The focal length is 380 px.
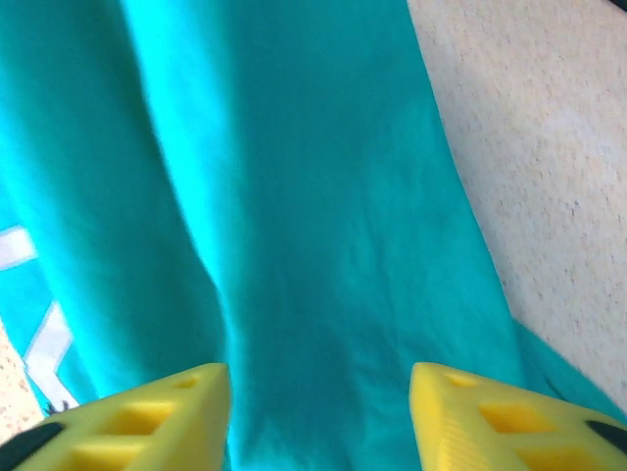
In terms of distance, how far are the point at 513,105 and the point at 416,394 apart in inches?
14.24

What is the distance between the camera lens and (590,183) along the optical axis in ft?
1.094

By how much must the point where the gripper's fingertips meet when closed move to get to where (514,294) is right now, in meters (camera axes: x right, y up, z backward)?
(0.149, -0.007, -0.194)

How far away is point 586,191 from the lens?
32.9 cm

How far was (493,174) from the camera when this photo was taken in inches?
13.04

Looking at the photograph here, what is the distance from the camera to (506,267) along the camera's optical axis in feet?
0.973

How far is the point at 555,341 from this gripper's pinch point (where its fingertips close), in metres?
0.254

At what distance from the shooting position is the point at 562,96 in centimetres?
37.3

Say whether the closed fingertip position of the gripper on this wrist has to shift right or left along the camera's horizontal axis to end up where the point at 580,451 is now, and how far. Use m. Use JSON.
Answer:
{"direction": "right", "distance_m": 0.038}

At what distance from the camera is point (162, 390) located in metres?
0.076

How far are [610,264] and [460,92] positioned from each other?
0.650ft

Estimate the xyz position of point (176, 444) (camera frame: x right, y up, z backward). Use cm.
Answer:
(-2.3, -3.3, -6.2)

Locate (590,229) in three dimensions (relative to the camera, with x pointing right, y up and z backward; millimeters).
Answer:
(228, 9, -315)

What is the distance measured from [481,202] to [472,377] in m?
0.268

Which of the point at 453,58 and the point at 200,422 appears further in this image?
the point at 453,58

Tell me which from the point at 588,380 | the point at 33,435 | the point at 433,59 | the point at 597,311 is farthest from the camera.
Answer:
the point at 433,59

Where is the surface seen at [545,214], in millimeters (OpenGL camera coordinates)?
(192, 21, -318)

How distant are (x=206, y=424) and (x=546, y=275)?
0.298 m

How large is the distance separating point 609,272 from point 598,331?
0.170ft

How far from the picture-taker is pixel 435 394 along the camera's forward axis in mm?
76

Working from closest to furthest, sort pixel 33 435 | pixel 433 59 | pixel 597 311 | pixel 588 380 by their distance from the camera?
pixel 33 435 < pixel 588 380 < pixel 597 311 < pixel 433 59

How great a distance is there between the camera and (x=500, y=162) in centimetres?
33.7

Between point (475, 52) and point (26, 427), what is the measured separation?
48.7cm

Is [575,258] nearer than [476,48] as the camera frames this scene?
Yes

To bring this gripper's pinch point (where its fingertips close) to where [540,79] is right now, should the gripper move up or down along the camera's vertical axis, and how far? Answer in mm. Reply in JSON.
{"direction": "up", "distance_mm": 194}

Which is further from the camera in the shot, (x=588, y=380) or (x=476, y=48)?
(x=476, y=48)

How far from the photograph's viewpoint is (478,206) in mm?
317
